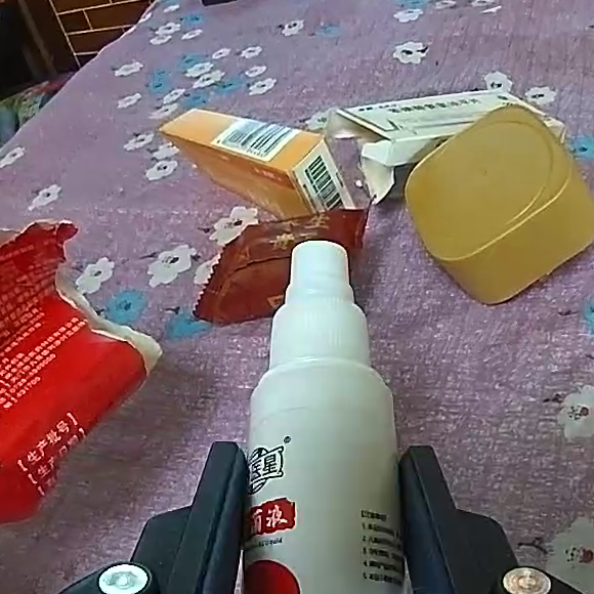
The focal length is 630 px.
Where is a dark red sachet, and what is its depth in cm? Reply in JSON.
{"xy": [272, 263], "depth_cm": 23.9}
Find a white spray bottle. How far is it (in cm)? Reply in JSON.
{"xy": [324, 453], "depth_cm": 10.8}
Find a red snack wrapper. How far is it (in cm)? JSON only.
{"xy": [1, 381], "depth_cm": 15.7}
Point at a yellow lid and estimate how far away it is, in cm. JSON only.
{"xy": [503, 202], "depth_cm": 21.4}
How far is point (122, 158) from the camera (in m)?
0.394
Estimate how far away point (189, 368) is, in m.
0.249
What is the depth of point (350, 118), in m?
0.278
